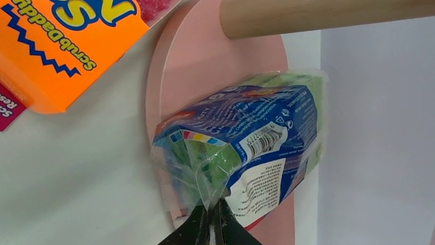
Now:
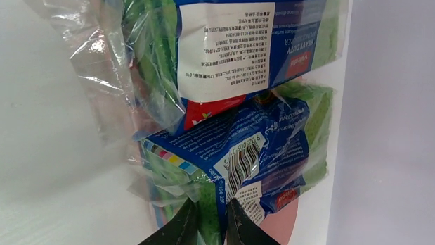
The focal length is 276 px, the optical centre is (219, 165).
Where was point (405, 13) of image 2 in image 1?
[361, 74]
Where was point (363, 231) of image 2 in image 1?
out of view
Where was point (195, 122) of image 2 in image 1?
hidden
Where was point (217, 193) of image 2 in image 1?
moved
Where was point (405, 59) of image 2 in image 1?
[366, 108]
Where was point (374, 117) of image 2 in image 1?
[346, 153]
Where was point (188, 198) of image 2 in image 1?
on the gripper
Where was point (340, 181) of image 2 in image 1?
[322, 207]
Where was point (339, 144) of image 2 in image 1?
[318, 176]
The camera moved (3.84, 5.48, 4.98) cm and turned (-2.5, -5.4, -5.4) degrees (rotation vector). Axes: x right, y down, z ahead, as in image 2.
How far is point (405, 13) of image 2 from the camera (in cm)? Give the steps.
Same point in image 1: (361, 74)
Lens distortion: small
With the camera's turn undone = (361, 74) rotated by (2.5, 5.4, 5.4) degrees = (408, 71)
Shift in y = 71 − 13 = 58 px
Pixels from centre = 71 − 165 = -94 px
Depth = (focal length × move down − pixels from centre × move ahead) / shift = (276 × 5.48 − (-94) × 4.98) / 58 = (1512.48 − (-468.12)) / 58 = 1980.6 / 58 = 34.1 cm
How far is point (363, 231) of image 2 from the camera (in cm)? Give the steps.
Same point in image 1: out of view, so can't triangulate
Depth ≈ 50.7 cm
